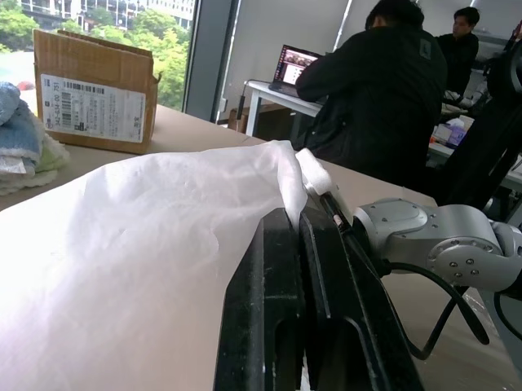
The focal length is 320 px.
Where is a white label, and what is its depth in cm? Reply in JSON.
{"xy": [78, 107], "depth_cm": 39.6}
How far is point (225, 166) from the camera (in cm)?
11.9
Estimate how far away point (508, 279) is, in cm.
24.0
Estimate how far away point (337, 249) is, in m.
0.067
